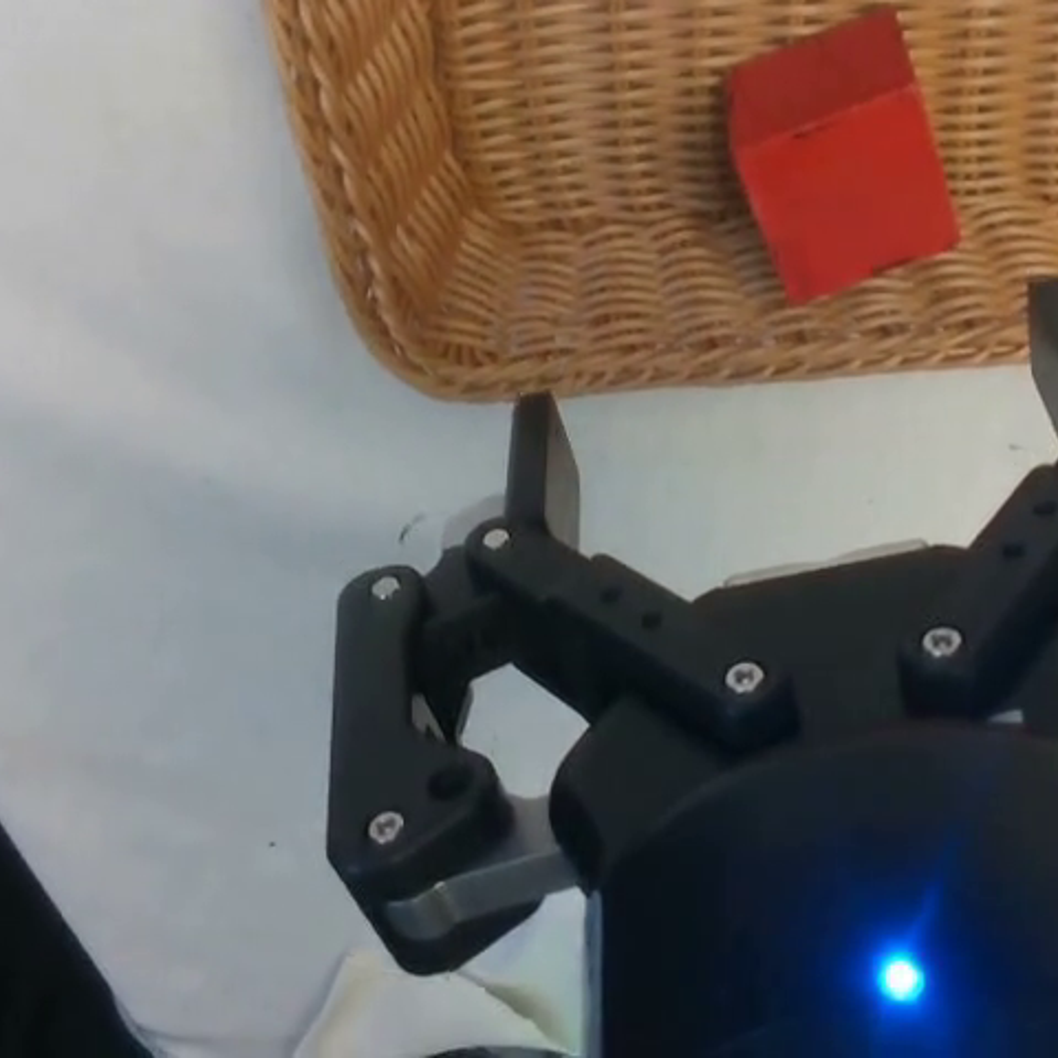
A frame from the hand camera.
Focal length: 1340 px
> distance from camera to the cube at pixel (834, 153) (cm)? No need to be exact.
35 cm
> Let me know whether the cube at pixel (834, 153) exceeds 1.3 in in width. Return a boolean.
true
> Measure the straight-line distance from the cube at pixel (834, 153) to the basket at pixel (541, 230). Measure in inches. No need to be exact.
4 in
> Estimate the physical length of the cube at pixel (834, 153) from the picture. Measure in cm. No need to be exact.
7 cm
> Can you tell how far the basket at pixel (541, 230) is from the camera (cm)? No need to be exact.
42 cm
